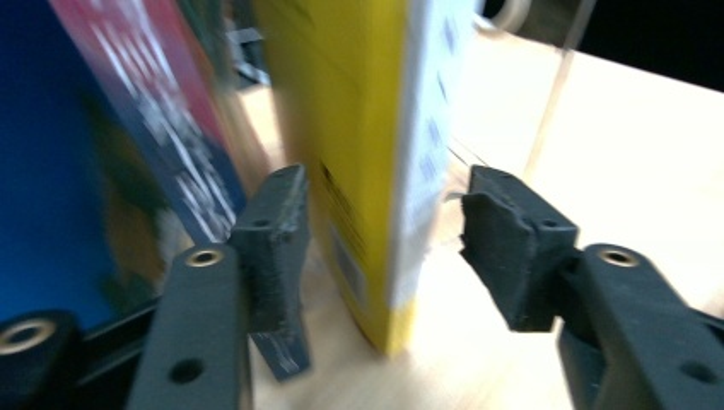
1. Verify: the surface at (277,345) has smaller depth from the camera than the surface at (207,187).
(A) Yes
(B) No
B
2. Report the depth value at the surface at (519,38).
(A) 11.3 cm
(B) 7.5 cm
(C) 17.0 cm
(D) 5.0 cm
C
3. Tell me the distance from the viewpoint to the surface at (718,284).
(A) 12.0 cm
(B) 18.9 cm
B
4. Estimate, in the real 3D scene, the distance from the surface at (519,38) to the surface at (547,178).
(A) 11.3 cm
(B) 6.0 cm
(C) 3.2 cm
A
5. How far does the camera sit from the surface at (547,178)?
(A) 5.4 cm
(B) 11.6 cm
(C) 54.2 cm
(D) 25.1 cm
D
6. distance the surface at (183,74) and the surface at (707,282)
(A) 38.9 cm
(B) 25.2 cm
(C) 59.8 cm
B
